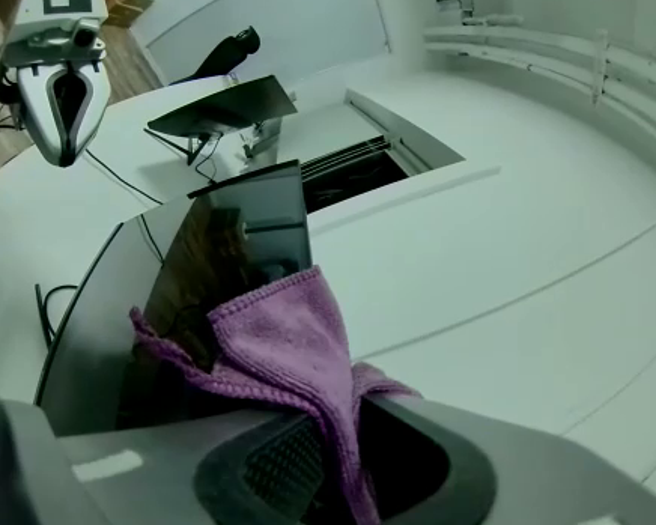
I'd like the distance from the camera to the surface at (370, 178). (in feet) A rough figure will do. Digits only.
5
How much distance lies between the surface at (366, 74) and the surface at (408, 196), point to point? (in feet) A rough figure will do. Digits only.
8
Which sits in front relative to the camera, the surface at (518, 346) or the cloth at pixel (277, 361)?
cloth at pixel (277, 361)
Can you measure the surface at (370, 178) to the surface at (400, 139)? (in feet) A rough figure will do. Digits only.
1
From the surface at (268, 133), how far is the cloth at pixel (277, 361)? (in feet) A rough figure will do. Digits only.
7
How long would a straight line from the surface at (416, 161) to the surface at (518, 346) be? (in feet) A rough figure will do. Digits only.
4
